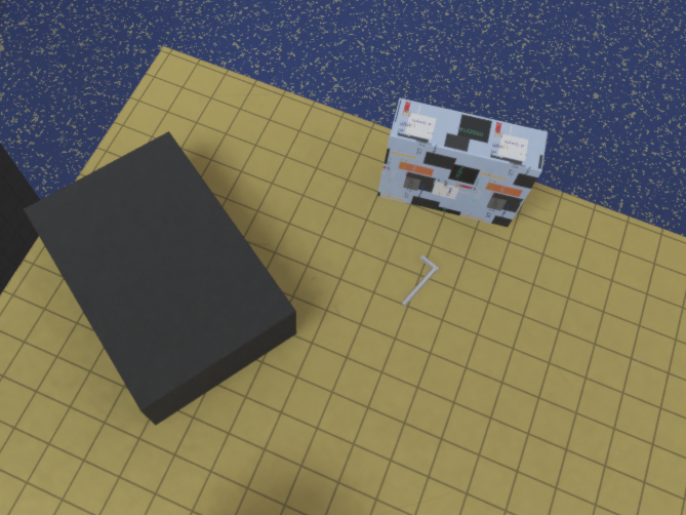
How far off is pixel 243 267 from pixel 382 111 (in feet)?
3.949

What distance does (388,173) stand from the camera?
447 mm

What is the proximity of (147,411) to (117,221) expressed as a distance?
0.111m

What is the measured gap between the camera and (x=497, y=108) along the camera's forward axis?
5.161 feet

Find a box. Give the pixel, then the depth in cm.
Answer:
(460, 162), 41.6 cm

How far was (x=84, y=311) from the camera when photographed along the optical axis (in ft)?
1.273

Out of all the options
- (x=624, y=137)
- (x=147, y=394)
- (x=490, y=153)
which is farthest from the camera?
(x=624, y=137)

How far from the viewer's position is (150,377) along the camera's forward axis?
376 millimetres

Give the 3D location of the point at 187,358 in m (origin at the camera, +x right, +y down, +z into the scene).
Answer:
(-0.083, 0.054, 0.381)

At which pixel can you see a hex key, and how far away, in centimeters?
(421, 281), 45.0 centimeters

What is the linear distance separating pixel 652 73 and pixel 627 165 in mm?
264

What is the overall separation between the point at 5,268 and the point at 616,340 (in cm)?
83.1

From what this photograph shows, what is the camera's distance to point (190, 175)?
0.425m

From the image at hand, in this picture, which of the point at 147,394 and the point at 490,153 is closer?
the point at 147,394

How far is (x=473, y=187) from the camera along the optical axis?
0.437 m

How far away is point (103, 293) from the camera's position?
39.3cm

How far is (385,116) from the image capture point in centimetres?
154.9

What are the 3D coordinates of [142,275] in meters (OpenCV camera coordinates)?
(-0.113, 0.010, 0.398)

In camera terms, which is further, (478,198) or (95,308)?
(478,198)
